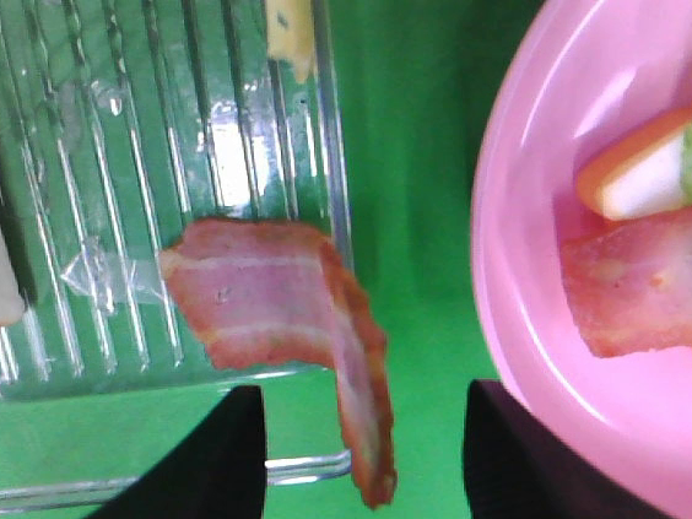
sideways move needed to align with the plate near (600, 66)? 68 mm to the right or so.
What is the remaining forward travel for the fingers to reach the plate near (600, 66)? 78 mm forward.
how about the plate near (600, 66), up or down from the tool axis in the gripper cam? It's up.
